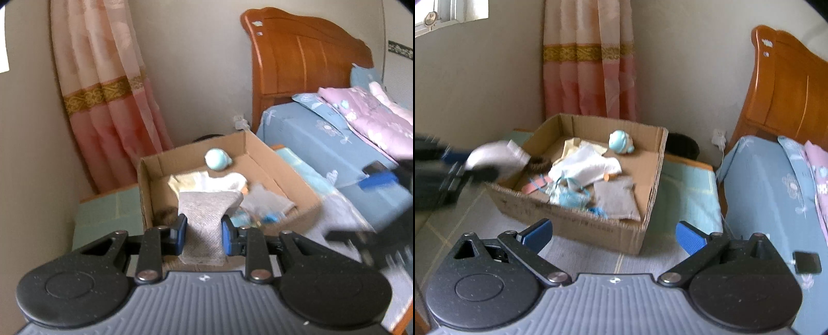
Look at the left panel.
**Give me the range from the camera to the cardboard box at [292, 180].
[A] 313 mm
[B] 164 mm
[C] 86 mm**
A

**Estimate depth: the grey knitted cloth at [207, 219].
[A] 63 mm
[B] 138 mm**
B

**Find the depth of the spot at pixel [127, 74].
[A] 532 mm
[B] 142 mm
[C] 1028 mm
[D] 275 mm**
A

